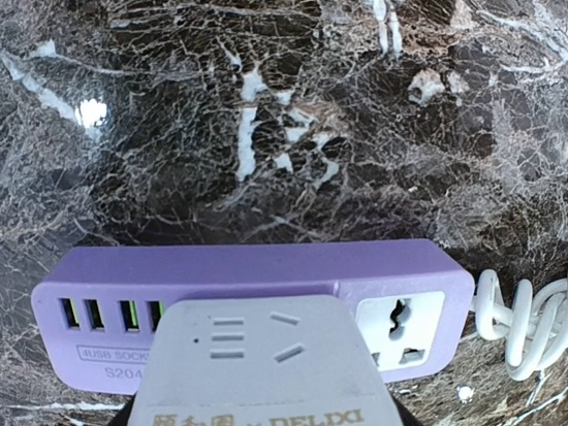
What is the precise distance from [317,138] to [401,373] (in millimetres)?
95

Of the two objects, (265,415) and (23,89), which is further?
(23,89)

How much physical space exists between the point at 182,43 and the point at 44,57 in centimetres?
5.3

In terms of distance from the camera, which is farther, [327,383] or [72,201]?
[72,201]

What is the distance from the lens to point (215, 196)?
0.125 m

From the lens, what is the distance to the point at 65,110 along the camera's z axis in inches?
4.25

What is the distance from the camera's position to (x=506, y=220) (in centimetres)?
14.7

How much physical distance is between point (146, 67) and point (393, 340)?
0.129 meters

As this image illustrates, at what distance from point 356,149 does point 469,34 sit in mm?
71

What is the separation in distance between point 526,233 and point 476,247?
34mm

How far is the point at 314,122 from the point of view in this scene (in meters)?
0.123

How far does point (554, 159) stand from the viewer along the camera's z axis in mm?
142

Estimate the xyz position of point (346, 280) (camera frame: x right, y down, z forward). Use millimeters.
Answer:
(19, 21, 107)

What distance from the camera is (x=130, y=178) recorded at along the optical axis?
0.119m

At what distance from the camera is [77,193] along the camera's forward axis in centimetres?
11.7

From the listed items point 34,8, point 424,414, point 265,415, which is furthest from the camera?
point 424,414

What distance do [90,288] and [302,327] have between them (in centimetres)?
6.6

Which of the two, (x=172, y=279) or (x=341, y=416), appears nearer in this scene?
(x=341, y=416)

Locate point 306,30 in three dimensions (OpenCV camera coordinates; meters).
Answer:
(0.009, -0.064, 0.112)

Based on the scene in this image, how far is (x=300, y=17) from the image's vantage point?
0.363ft

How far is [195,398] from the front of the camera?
66mm

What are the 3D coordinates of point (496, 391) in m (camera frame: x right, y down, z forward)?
(0.144, 0.117, 0.187)

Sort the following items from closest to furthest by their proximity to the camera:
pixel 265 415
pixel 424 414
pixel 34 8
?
pixel 265 415
pixel 34 8
pixel 424 414
